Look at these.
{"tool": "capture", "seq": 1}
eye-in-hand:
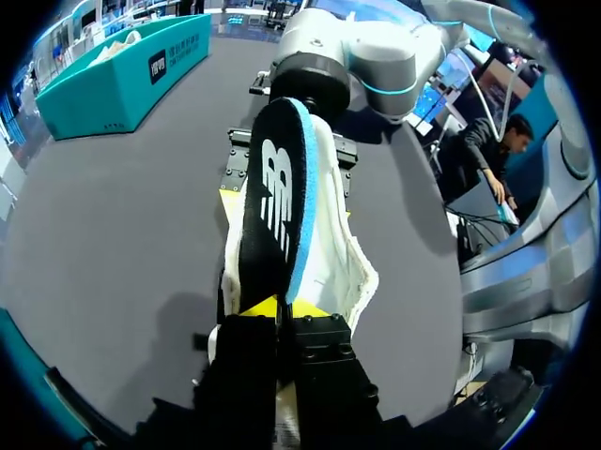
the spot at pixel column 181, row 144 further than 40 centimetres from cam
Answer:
no
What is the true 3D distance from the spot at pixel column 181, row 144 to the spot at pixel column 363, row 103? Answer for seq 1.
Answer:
approximately 43.5 centimetres
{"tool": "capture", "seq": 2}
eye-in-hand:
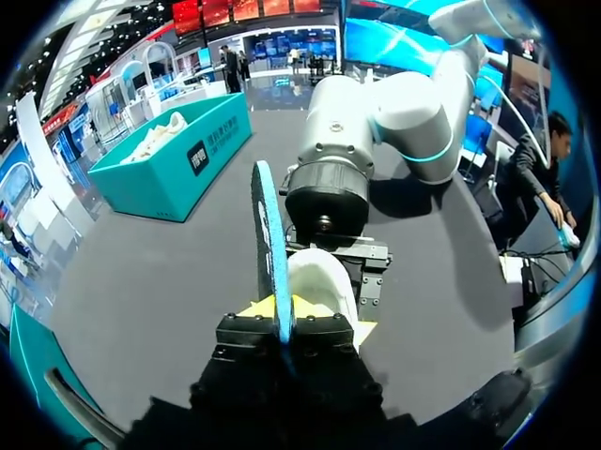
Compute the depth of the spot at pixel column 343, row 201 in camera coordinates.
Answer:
approximately 13.5 centimetres
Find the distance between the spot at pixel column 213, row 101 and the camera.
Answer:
approximately 47.7 centimetres
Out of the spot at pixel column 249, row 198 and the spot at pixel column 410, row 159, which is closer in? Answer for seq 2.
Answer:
the spot at pixel column 410, row 159
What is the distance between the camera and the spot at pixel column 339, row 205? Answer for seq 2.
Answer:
approximately 13.9 centimetres
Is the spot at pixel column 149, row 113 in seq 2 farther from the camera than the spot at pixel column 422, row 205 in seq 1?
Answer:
yes
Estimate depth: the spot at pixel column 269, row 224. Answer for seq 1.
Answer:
approximately 10.9 centimetres
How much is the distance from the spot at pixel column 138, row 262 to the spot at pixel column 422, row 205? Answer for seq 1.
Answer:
approximately 43.5 centimetres
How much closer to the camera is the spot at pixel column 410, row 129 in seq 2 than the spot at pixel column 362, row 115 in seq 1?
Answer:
19.9 centimetres
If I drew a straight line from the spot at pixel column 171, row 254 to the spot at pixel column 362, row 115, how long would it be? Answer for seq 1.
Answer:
approximately 44.7 centimetres
